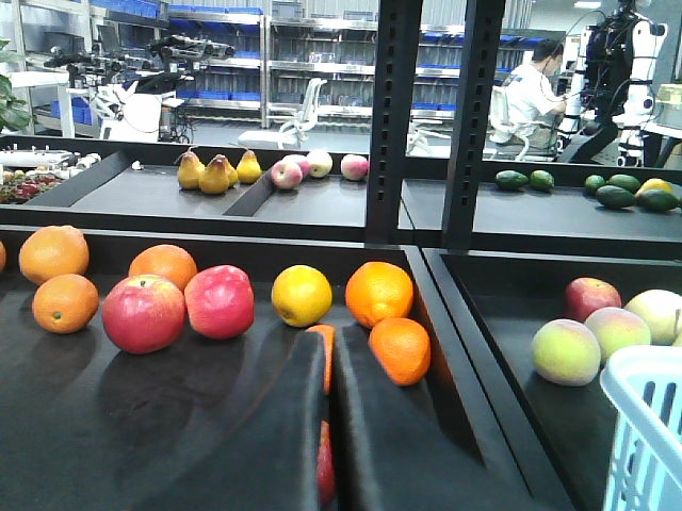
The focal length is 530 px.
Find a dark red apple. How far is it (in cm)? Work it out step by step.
Location: (143, 309)
Endpoints: (137, 275), (150, 351)
Apparent size = sqrt((150 - 137)^2 + (351 - 275)^2) = 77 px
True size ≈ 9.1 cm
Distance = focal length * true size / apparent size = 530 * 9.1 / 77 = 62.6 cm
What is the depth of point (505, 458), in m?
0.41
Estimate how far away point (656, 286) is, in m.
0.84
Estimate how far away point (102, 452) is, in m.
0.48
